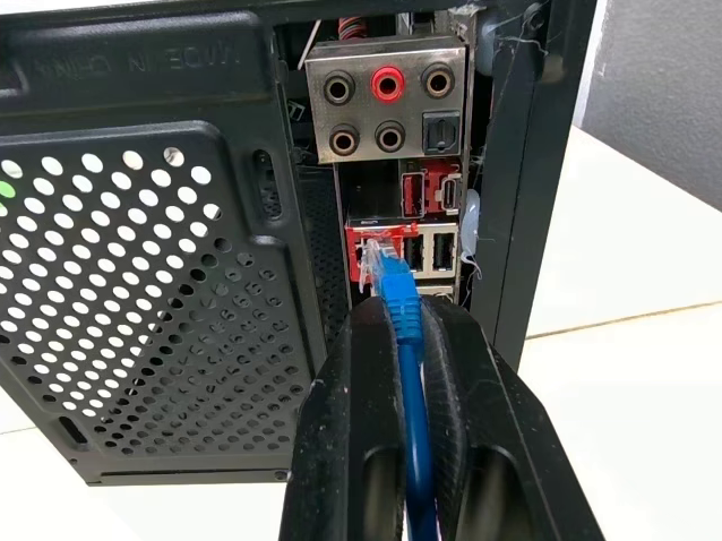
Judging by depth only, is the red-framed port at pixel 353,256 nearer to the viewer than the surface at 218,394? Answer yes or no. yes
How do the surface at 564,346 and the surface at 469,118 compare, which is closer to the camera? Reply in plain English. Closer: the surface at 469,118
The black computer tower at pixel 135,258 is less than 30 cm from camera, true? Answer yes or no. yes
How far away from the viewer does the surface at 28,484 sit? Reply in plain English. It's roughly 20.6 cm from the lens.
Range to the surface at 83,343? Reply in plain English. The camera is 15.0 cm from the surface at 83,343.
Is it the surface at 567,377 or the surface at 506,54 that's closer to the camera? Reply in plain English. I'd say the surface at 506,54.
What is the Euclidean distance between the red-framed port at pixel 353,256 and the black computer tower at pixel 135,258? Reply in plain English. It's about 6.4 cm.
